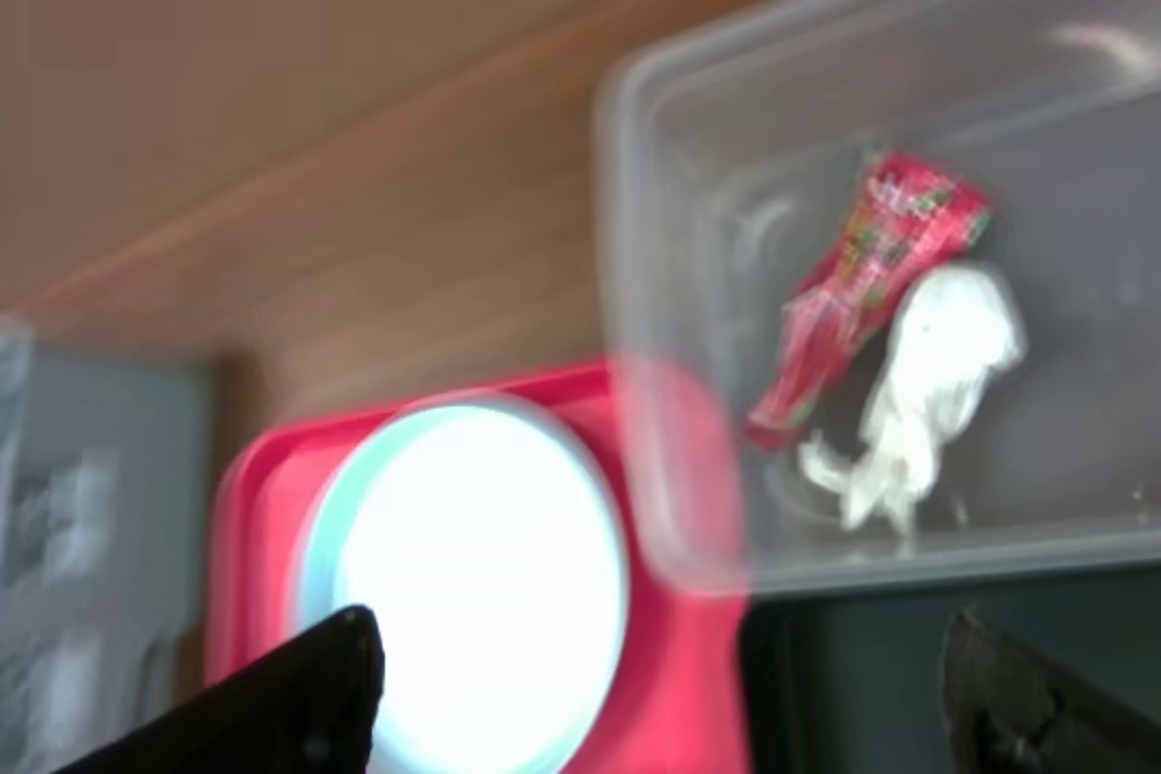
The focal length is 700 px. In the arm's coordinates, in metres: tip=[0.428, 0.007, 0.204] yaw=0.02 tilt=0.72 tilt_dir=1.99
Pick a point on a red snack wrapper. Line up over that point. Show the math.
Red snack wrapper: pixel (921, 213)
Where the gripper would land: (789, 591)
Error right in the image ≈ 0.047 m
Error up in the image ≈ 0.147 m
Image right, in the arm's axes = (cos(yaw), sin(yaw)) = (cos(0.02), sin(0.02)) = (1.000, 0.020)
Image up, in the arm's axes = (-sin(yaw), cos(yaw)) = (-0.020, 1.000)
Move = error right · image right + error up · image up = 0.047 · (1.000, 0.020) + 0.147 · (-0.020, 1.000) = (0.044, 0.148) m
New position = tip + move = (0.428, 0.007) + (0.044, 0.148) = (0.472, 0.155) m
Distance to move = √(0.044² + 0.148²) = 0.154 m
Lined up before the move (within 0.02 m)? 0.154 ≥ 0.02, so no
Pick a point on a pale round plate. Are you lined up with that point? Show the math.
Pale round plate: pixel (463, 540)
Where the gripper would land: (789, 591)
Error right in the image ≈ -0.179 m
Error up in the image ≈ 0.015 m
Image right, in the arm's axes = (cos(yaw), sin(yaw)) = (cos(0.02), sin(0.02)) = (1.000, 0.020)
Image up, in the arm's axes = (-sin(yaw), cos(yaw)) = (-0.020, 1.000)
Move = error right · image right + error up · image up = -0.179 · (1.000, 0.020) + 0.015 · (-0.020, 1.000) = (-0.179, 0.011) m
New position = tip + move = (0.428, 0.007) + (-0.179, 0.011) = (0.249, 0.018) m
Distance to move = √((-0.179)² + 0.011²) = 0.179 m
Lined up (within 0.02 m)? 0.179 ≥ 0.02, so no
